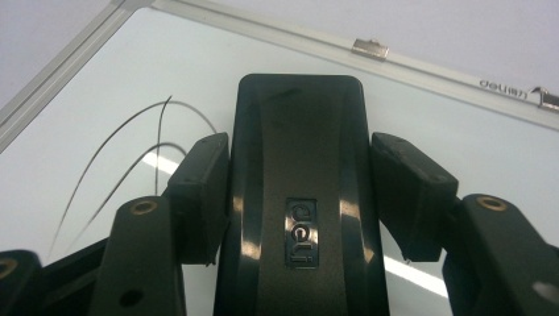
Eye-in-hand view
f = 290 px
Depth comparison between pixel <41, 53> and the black eraser located at <299, 198>: which is farther?

pixel <41, 53>

Which has the larger distance to the camera, pixel <257, 270> or pixel <103, 48>?

pixel <103, 48>

What's the z-distance of pixel <426, 149> from the camera? A rough figure will do. Spell it out.

thirteen centimetres

Which is at a greater distance from the camera, pixel <451, 42> or pixel <385, 204>?

pixel <451, 42>

what depth is pixel <15, 165> at
A rough figure will do. Spell it out.

thirteen centimetres

The black eraser located at <299, 198> and pixel <103, 48>: distance? A rough figure will do. Spell it out.

fifteen centimetres

What's the straight distance from pixel <257, 270> over to pixel <426, 149>? A rough figure will do. Spell it out.

ten centimetres

